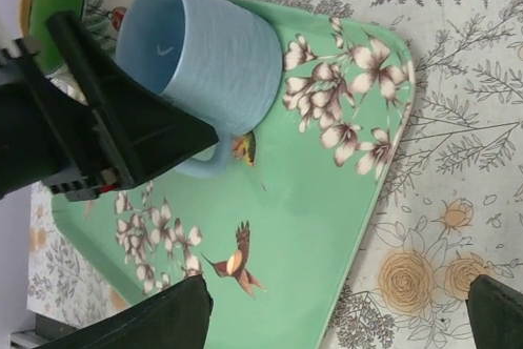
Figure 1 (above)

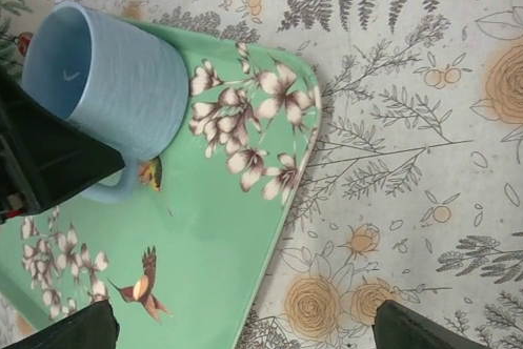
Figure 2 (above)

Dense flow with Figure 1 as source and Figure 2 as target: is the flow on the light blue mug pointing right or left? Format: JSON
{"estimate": "left"}
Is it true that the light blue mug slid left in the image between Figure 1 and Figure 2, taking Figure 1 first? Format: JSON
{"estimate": "yes"}
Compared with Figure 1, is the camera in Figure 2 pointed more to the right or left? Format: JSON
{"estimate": "right"}
